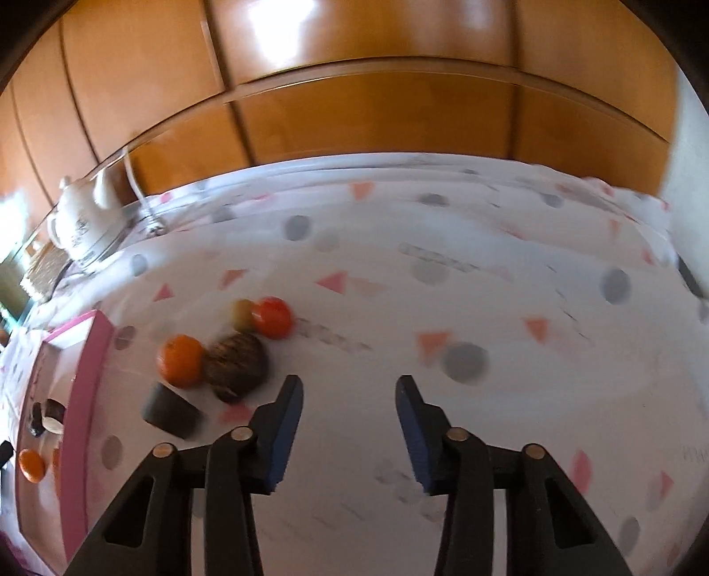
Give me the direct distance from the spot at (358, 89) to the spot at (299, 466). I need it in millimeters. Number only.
395
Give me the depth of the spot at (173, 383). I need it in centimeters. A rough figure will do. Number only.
16
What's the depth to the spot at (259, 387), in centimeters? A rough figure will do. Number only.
17
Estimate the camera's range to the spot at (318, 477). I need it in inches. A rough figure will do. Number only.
5
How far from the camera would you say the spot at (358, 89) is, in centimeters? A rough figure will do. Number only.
26
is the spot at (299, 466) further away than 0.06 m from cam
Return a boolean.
true
